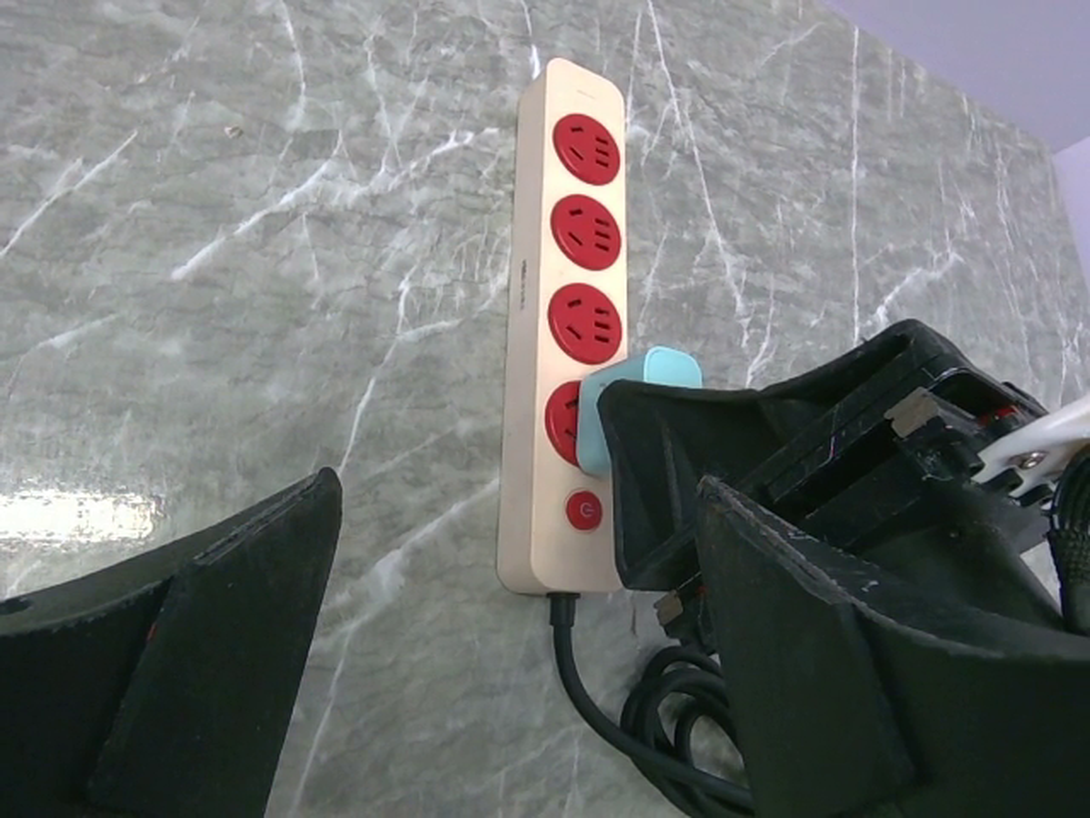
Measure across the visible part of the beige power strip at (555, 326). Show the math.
Real size ~ 5.1 cm
Opposite edges: (507, 325), (625, 329)
Apparent size = sqrt((625 - 507)**2 + (329 - 325)**2) = 118 px
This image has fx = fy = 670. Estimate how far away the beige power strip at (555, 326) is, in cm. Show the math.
Distance from the camera = focal length * real size / apparent size = 670 * 5.1 / 118 = 29.0 cm
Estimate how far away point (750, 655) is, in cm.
10.9
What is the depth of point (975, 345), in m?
0.515
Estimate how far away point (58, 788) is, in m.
0.068
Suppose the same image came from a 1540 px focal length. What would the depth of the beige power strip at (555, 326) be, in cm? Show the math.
Distance from the camera = focal length * real size / apparent size = 1540 * 5.1 / 118 = 66.6 cm
